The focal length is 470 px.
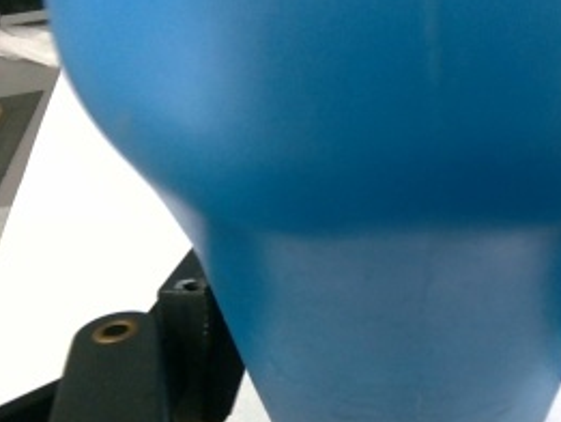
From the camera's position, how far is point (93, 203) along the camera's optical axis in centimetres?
26.8

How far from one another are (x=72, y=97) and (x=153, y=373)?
331 mm

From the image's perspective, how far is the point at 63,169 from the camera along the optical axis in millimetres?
295

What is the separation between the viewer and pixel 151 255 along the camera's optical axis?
23.4 centimetres

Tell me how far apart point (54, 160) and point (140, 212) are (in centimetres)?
8.4

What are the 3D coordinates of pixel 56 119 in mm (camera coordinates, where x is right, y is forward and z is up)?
(-146, 333, 61)

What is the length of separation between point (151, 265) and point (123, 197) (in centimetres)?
5.6

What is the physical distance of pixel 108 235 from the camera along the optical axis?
249mm

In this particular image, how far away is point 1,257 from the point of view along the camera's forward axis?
0.25m

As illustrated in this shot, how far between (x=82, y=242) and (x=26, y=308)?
0.04 metres

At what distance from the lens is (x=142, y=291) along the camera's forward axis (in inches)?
8.63

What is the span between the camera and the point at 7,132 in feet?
5.19

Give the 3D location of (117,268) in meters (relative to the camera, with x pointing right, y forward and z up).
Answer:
(-0.076, 0.233, -0.027)

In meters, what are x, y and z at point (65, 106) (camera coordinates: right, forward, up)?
(-0.145, 0.343, 0.071)

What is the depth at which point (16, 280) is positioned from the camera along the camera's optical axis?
0.24 metres

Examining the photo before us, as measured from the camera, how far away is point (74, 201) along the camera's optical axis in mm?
272
